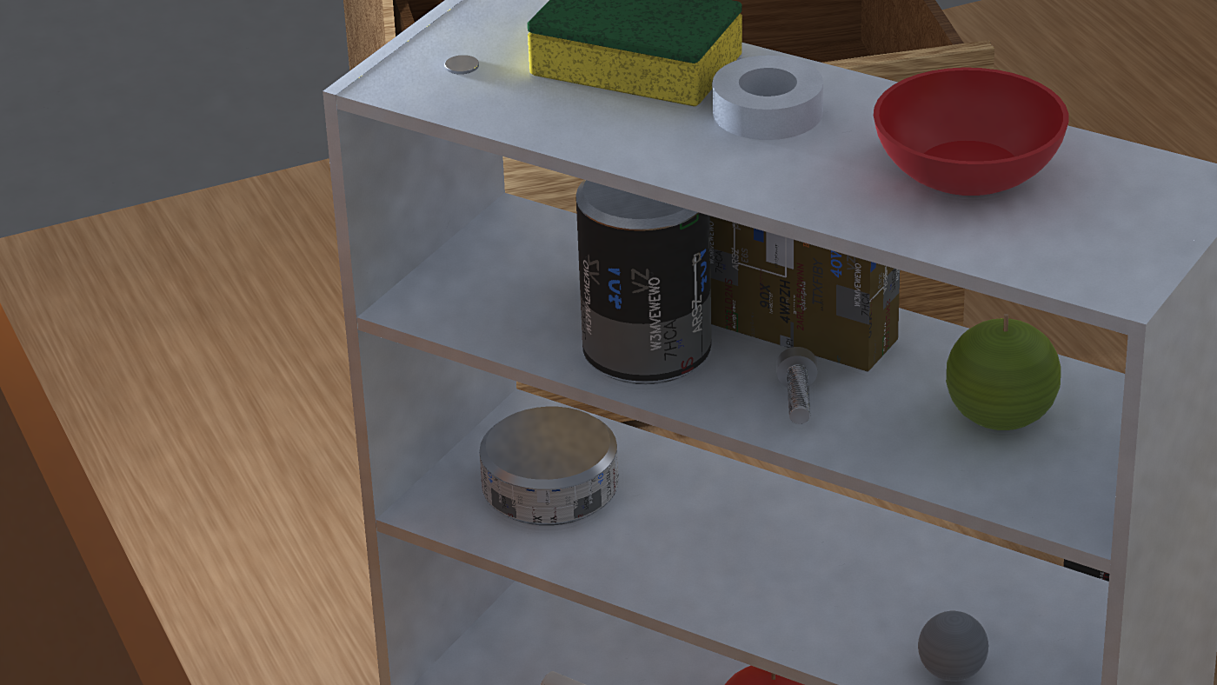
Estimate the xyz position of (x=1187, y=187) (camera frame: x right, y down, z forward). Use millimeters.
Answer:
(303, -81, 1590)

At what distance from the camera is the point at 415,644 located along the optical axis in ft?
6.419

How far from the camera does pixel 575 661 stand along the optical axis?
1981 millimetres

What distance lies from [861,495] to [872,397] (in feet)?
1.452

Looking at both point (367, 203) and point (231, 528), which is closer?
point (367, 203)

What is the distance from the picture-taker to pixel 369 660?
6.572 ft

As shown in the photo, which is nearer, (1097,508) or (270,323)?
(1097,508)

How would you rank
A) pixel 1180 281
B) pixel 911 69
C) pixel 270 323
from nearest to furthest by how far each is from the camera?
pixel 1180 281 < pixel 911 69 < pixel 270 323

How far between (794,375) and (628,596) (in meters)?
0.193

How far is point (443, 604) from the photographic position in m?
1.974

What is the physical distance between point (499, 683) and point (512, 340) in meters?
0.304

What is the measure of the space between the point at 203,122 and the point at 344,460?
2.189m

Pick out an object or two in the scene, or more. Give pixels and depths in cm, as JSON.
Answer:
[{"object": "ball", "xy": [953, 646], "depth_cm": 170.0}, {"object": "bowl", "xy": [970, 129], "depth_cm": 163.2}]

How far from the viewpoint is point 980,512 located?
1610mm

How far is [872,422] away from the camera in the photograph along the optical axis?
168.1cm

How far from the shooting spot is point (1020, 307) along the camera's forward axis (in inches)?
91.61

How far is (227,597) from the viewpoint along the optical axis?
6.767 feet

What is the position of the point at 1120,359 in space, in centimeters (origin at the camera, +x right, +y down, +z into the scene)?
(38.2, 1.3, 226.4)
